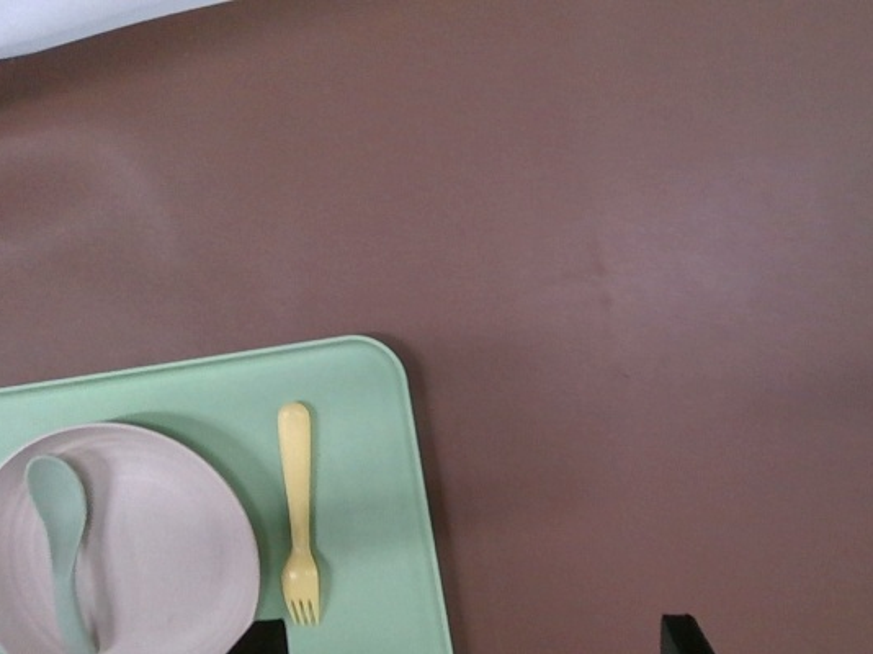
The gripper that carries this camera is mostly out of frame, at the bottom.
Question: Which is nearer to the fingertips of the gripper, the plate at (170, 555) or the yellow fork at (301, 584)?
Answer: yellow fork

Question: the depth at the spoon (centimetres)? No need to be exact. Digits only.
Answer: 41

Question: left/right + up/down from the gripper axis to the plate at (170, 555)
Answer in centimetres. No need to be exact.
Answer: 23 to the left / 8 down

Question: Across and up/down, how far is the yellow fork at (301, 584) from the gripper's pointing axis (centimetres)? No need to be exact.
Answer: 14 to the left / 10 down

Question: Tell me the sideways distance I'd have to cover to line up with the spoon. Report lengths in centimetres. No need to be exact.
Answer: 29 to the left

